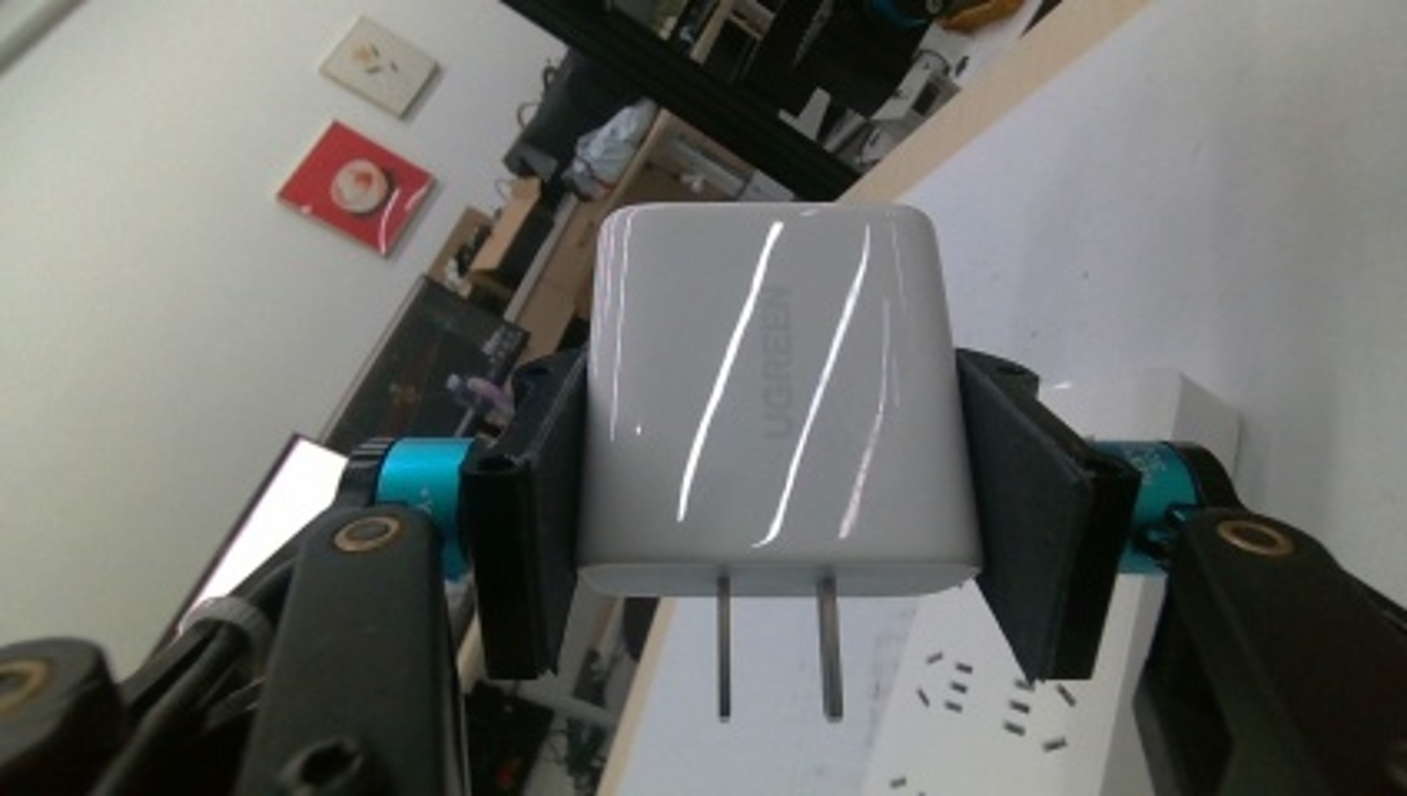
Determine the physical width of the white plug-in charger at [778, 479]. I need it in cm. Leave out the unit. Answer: 4.9
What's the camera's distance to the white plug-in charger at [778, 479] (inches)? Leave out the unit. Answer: 3.5
